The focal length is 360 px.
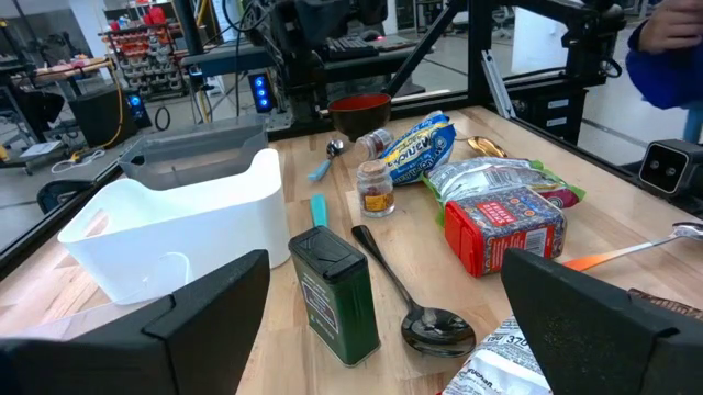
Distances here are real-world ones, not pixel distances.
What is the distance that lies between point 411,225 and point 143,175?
361 millimetres

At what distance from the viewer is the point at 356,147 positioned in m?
0.570

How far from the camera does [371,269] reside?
0.336 metres

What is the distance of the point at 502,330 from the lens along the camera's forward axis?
0.219 meters

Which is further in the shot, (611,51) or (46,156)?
(46,156)

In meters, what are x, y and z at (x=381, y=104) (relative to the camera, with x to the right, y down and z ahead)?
(0.046, -0.163, 0.604)

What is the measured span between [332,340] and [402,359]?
2.02 inches

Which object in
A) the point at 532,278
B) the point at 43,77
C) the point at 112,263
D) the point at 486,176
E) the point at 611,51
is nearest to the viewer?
the point at 532,278

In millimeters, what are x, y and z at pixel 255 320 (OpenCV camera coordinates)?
(-27, 32, 96)

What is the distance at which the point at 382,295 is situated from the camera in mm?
304

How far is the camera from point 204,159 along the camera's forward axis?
0.660 m

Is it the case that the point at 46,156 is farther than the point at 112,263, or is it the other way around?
the point at 46,156

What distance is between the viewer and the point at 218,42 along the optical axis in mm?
1313

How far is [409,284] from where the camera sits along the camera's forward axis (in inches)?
12.29

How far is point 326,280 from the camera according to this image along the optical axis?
0.217 metres

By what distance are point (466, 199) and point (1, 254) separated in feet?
1.781

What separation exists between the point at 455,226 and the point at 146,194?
0.361m

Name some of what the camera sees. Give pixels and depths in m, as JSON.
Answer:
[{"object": "small spice bottle", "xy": [376, 189], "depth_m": 0.401}, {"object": "dark green spice tin", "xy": [335, 295], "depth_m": 0.220}, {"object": "spoon", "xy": [423, 323], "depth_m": 0.260}]
